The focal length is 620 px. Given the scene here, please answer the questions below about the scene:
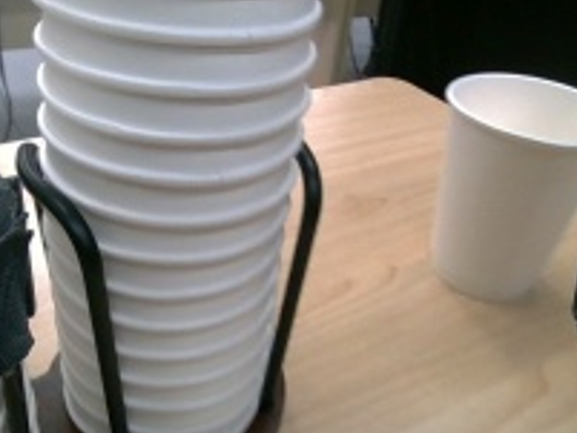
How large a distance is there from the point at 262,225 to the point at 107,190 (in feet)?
0.17

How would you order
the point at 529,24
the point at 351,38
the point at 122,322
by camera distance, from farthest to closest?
the point at 351,38 > the point at 529,24 > the point at 122,322

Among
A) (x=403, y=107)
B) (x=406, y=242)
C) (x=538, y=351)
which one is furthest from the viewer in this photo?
(x=403, y=107)

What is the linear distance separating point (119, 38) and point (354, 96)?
467mm

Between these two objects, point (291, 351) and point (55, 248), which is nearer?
point (55, 248)

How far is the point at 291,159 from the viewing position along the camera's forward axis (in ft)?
0.68

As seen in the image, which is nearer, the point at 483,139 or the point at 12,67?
the point at 483,139

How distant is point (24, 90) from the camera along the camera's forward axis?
1733mm

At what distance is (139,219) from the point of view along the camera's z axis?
0.18 m

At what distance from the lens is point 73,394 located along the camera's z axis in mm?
243

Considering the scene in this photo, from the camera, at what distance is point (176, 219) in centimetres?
18.1

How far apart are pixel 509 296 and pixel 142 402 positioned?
23.2 cm

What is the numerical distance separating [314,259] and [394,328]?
0.07 meters

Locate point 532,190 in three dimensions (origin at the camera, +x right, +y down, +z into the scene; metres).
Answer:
(0.121, -0.013, 0.319)

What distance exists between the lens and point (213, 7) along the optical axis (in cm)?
15.2

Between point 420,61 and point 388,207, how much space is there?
1253 millimetres

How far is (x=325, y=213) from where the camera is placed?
42.9 centimetres

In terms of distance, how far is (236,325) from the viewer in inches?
8.71

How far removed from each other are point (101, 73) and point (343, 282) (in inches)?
9.32

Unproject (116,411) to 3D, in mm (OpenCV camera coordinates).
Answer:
(-62, 70, 222)

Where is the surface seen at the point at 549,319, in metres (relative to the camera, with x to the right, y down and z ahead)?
(0.146, 0.058, 0.363)

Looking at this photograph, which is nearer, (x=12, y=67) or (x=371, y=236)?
(x=371, y=236)

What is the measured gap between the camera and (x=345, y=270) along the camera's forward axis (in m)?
0.38
